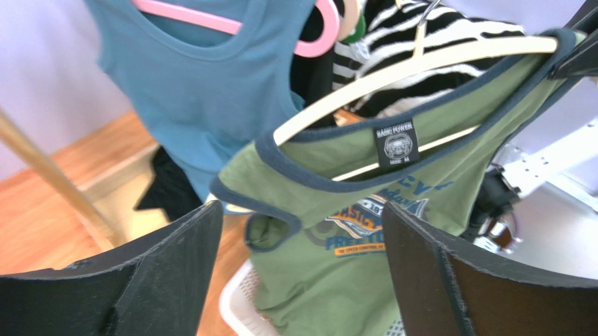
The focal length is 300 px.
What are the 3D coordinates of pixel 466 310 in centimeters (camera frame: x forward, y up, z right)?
(7.3, -3.4, 3.9)

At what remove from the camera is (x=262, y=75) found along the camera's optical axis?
40.5 cm

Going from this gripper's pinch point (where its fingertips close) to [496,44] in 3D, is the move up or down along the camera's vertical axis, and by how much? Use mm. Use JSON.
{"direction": "up", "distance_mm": 109}

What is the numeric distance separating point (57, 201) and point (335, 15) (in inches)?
25.12

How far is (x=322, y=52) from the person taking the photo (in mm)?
354

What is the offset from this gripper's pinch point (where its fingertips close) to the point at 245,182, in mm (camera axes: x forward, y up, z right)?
(108, 9, -49)

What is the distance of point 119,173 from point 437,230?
0.676 m

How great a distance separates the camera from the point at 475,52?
0.209 m

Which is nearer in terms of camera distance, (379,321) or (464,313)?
(464,313)

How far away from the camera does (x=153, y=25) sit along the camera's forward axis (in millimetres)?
395

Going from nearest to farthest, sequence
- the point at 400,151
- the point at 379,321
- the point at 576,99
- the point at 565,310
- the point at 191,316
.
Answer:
1. the point at 565,310
2. the point at 191,316
3. the point at 400,151
4. the point at 379,321
5. the point at 576,99

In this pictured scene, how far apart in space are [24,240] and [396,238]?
0.707 m

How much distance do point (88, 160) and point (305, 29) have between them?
1.923 feet

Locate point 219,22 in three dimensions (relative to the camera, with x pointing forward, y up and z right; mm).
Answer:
(369, 182, -103)

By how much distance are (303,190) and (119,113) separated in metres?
0.660

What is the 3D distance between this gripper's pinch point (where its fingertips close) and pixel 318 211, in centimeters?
16.8

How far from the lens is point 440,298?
0.086 m

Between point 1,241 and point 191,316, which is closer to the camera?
point 191,316

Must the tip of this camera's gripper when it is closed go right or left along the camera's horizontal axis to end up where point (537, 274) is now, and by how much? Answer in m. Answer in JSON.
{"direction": "right", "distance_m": 0.052}

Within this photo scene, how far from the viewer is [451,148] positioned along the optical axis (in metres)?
0.281

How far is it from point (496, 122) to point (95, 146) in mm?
766

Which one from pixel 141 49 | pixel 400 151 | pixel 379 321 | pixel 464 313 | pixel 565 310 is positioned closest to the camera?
pixel 565 310

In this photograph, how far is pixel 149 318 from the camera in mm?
81

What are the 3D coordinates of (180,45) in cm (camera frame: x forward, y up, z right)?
(40.6, 16.9, -16.5)

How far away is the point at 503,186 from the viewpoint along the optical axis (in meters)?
0.564

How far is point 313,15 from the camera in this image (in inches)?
12.97

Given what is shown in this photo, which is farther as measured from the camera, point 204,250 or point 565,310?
point 204,250
